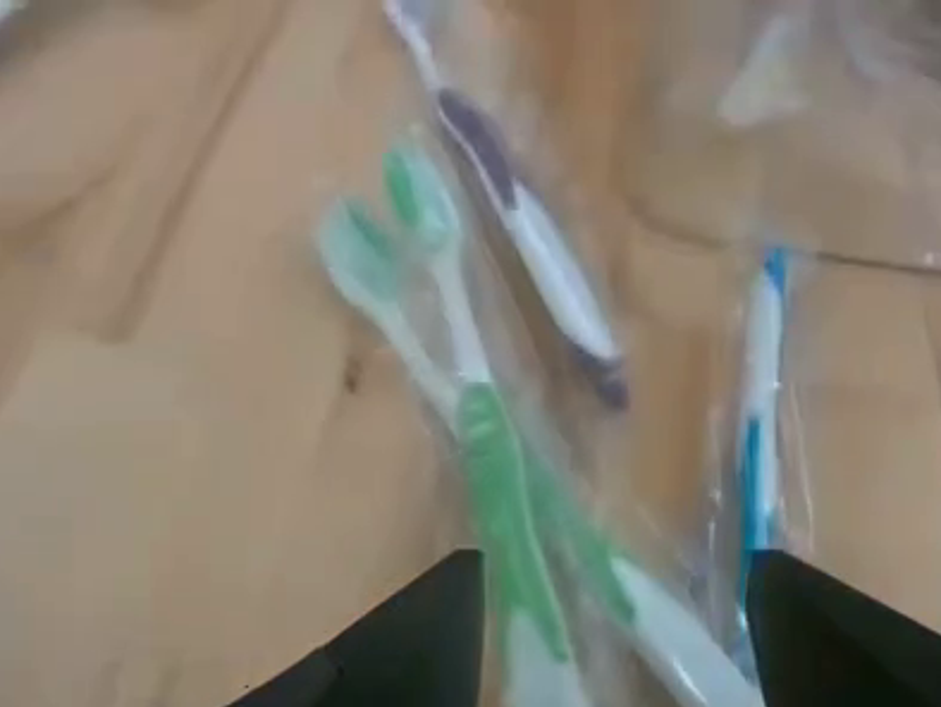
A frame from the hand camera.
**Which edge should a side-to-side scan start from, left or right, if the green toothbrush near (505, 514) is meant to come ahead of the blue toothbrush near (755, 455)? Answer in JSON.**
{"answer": "left"}

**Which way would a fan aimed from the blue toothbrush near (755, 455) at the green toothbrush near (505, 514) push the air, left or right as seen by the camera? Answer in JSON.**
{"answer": "left"}

